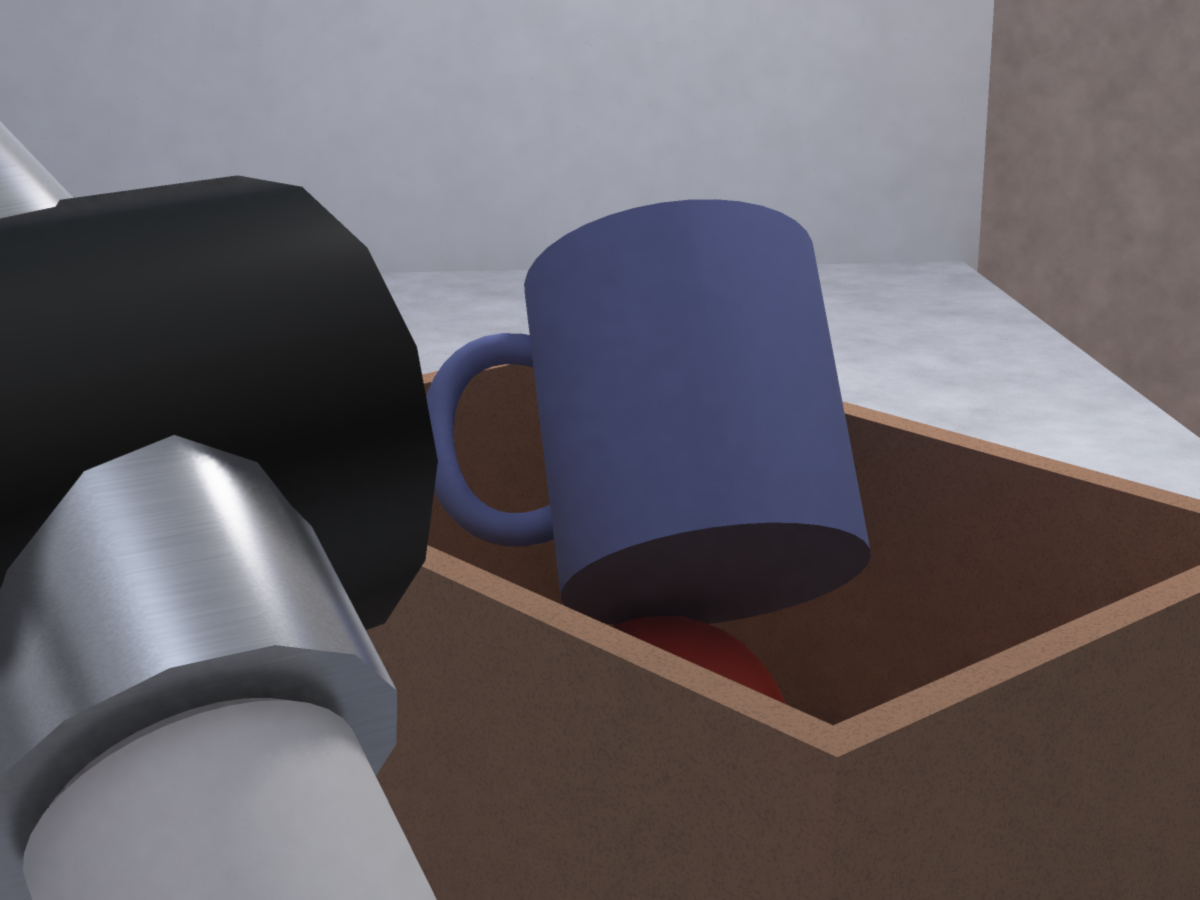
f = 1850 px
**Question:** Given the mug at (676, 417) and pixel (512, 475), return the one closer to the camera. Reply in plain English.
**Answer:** The closer one is the mug at (676, 417).

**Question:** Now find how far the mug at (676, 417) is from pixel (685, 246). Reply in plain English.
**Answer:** 5.3 centimetres

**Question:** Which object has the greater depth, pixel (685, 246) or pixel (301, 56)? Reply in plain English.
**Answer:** My answer is pixel (301, 56).

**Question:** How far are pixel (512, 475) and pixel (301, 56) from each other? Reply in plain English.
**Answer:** Roughly 74.4 centimetres in a straight line.

